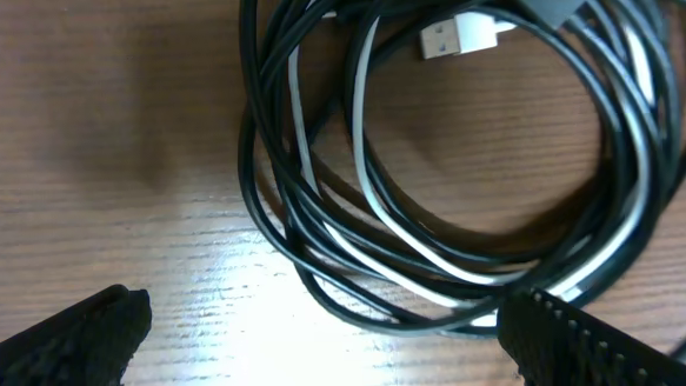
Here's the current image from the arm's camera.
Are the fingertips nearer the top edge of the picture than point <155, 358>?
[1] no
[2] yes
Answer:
2
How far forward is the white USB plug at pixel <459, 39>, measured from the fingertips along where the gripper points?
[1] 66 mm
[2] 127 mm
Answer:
1
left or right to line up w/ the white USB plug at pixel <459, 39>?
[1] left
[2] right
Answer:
2
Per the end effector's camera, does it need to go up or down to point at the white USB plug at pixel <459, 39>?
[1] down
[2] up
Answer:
2
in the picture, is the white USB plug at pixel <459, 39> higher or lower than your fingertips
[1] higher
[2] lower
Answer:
1
